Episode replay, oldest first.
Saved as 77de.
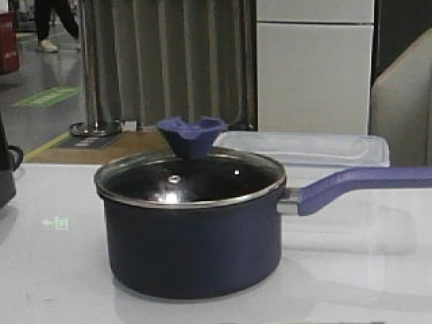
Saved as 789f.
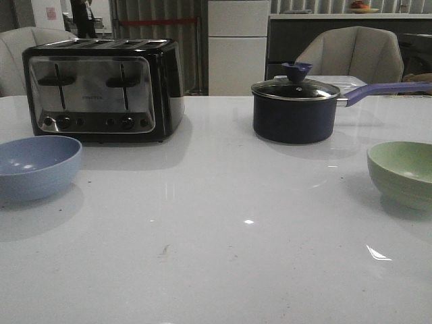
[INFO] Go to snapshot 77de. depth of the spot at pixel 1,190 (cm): 78
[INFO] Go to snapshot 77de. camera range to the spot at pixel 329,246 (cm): 67
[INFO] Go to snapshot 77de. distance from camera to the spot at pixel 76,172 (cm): 94
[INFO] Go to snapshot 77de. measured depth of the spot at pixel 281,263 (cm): 64
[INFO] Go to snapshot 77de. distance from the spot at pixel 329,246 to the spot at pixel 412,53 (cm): 106
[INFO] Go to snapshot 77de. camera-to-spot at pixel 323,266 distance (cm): 63
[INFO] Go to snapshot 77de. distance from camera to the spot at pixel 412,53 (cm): 160
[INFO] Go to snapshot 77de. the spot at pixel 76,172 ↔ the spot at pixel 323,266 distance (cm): 44
